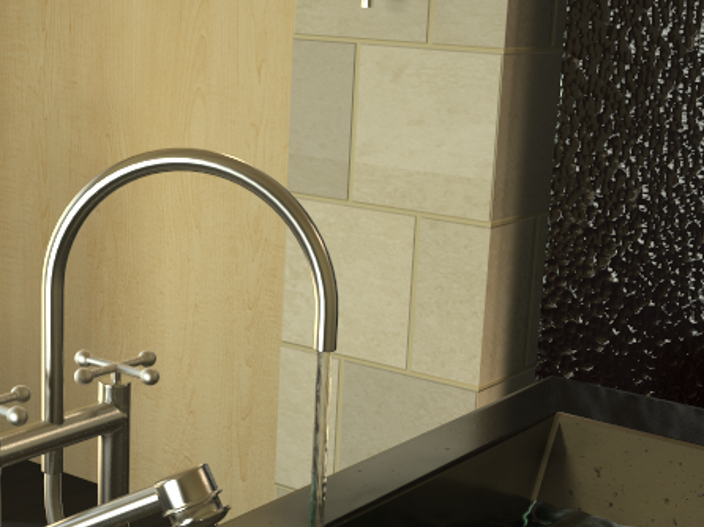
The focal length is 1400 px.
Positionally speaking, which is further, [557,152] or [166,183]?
[166,183]

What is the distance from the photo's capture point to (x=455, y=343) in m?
2.62

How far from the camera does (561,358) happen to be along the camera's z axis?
2.52 m

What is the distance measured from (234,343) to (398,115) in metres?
0.94

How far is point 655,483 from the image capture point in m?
1.93

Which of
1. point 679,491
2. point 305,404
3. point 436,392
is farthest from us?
point 305,404

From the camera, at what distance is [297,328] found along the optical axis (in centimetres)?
283

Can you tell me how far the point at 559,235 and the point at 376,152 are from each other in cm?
40

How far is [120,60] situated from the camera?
3.44 meters

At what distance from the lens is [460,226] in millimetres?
2584

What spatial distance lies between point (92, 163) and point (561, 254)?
149 centimetres

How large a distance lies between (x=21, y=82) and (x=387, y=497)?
2303 millimetres

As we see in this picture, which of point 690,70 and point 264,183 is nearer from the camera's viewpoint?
point 264,183

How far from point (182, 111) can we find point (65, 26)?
0.43 m

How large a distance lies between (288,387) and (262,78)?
758mm

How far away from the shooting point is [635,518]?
1928 millimetres

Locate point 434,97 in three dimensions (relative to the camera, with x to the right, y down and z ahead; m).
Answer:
(0.15, -0.30, 2.58)

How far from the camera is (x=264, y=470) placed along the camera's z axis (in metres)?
3.36

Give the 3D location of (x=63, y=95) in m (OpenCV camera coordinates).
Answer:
(-0.74, -0.43, 3.56)

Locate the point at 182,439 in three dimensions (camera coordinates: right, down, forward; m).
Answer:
(-0.43, 0.44, 3.50)

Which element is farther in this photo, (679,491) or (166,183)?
(166,183)

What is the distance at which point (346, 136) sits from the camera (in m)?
2.70

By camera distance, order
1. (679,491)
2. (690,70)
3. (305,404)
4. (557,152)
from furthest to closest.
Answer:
(305,404) → (557,152) → (690,70) → (679,491)
